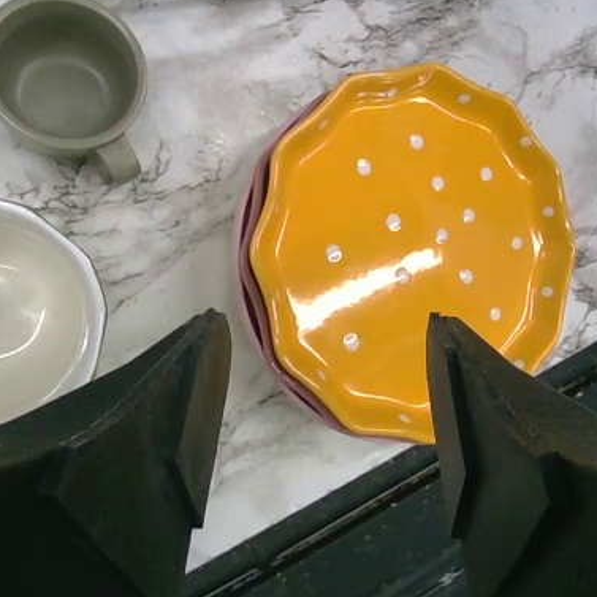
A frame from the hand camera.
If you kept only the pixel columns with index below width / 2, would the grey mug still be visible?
yes

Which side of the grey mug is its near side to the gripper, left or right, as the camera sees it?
right

